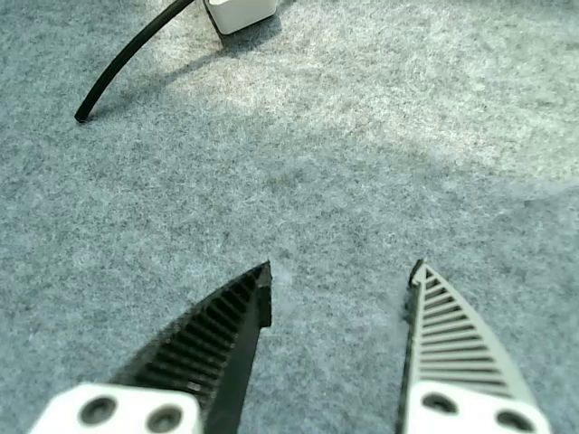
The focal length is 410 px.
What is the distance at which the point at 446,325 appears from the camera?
0.104 meters

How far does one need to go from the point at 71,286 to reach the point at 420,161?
5.98 inches

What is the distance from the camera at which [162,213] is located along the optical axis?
0.174 m

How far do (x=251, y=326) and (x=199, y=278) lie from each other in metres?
0.061

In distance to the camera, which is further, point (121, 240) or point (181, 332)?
point (121, 240)

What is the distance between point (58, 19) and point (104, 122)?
7.5 cm

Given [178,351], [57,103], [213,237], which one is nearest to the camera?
[178,351]

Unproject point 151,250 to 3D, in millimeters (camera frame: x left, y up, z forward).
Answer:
(58, -14, 170)

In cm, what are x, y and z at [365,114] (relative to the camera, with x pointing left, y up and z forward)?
(-3.2, 4.4, 17.5)

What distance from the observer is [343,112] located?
6.97 inches

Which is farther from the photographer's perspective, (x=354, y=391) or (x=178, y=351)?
(x=354, y=391)

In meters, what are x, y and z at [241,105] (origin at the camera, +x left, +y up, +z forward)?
(0.022, 0.051, 0.186)

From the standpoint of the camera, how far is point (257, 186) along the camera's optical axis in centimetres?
17.2

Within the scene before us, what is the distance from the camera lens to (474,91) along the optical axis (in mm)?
172

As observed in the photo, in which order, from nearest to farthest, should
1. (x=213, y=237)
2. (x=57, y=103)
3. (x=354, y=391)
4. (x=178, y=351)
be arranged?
(x=178, y=351) → (x=354, y=391) → (x=213, y=237) → (x=57, y=103)

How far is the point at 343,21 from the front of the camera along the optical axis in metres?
0.192

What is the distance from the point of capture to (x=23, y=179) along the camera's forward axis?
189mm

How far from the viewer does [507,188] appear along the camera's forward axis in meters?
0.158

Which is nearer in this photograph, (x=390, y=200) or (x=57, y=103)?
(x=390, y=200)

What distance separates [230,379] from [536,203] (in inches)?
5.15

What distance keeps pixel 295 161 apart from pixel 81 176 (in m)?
0.097

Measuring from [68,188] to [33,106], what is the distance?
0.052 metres

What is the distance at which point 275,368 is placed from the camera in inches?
5.85
